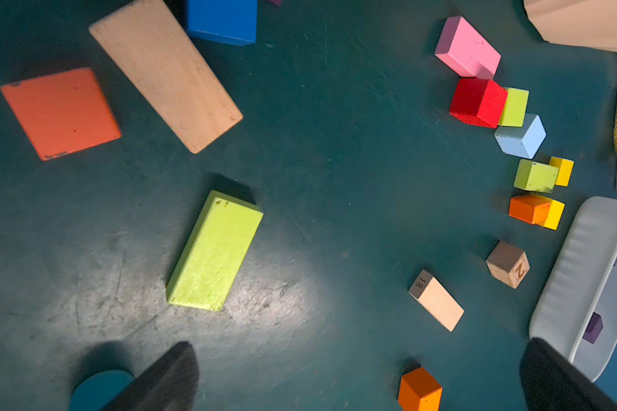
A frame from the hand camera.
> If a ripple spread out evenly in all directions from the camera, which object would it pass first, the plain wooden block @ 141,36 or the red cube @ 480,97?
the plain wooden block
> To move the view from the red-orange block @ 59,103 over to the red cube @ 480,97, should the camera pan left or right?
right
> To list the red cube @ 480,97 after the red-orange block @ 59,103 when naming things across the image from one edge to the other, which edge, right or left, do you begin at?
left
